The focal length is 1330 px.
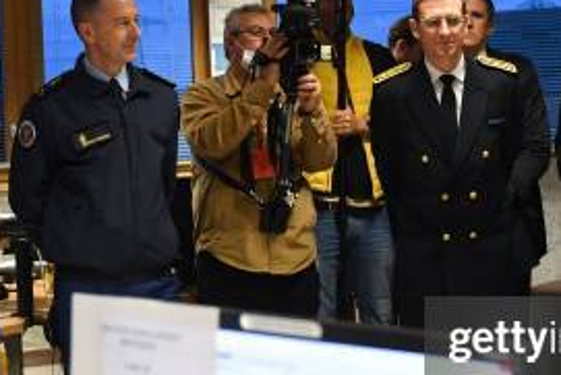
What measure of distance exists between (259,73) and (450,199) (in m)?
0.72

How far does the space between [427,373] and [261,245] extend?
2855mm

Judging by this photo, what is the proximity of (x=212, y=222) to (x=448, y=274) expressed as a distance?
2.45 feet

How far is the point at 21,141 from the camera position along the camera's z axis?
12.9ft

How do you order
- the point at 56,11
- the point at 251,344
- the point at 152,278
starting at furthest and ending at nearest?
the point at 56,11, the point at 152,278, the point at 251,344

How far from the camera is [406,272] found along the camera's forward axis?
13.6 feet

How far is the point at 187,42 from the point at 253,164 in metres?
5.15

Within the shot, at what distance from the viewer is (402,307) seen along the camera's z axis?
4.15 m

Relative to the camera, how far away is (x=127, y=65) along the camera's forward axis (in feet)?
13.2

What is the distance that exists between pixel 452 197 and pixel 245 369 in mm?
2906

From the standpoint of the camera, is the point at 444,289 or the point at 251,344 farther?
the point at 444,289

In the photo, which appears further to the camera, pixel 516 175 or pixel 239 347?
pixel 516 175

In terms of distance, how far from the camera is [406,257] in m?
4.15

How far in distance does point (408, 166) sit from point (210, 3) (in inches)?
196

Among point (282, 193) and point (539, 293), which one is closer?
point (282, 193)

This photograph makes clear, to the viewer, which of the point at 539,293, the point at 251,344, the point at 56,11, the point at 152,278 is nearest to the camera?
the point at 251,344

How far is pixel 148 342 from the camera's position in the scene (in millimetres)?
1344

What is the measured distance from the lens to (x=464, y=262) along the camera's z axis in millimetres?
4093

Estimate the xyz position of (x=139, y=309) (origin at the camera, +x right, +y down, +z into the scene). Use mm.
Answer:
(-144, 125, 1360)

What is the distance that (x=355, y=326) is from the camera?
1.17 metres

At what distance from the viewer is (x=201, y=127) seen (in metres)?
4.00

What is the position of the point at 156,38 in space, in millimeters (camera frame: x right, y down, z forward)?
(-838, -1005, 8992)

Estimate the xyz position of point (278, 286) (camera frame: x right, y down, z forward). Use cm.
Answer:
(-1, 30, 401)
